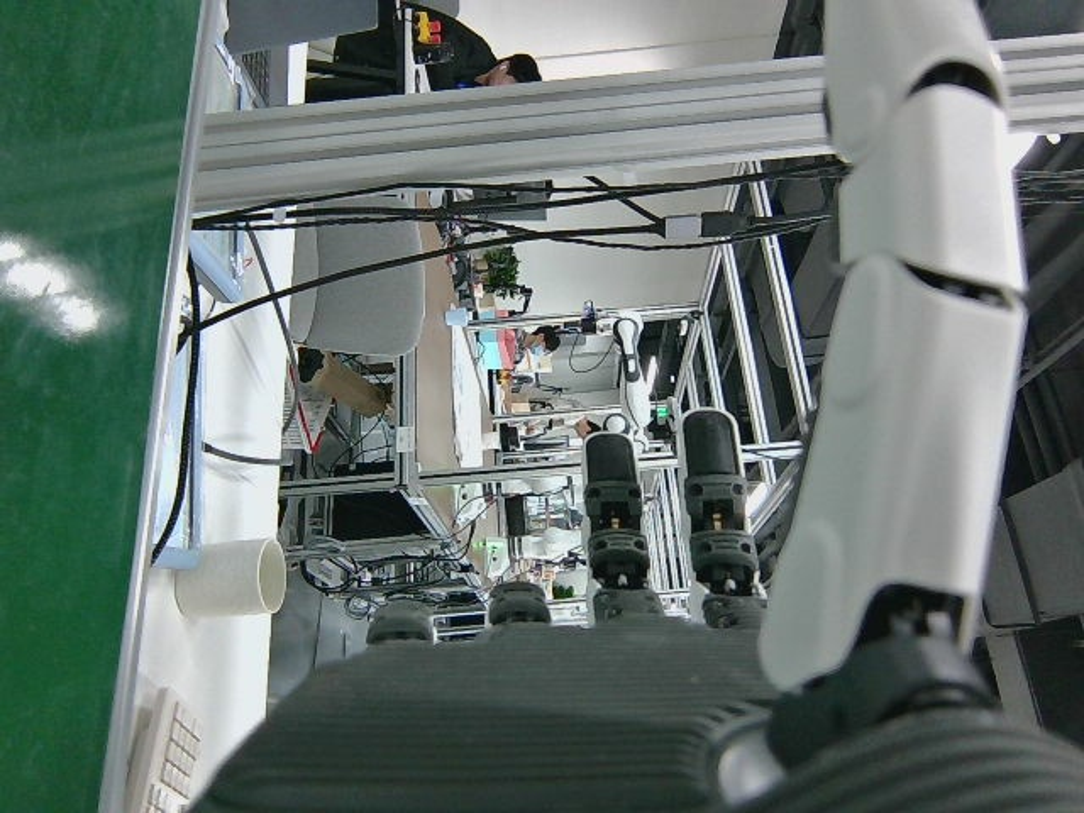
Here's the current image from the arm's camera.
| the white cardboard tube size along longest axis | 127mm |
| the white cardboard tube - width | 79mm |
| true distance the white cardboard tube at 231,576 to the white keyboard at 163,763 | 188mm |
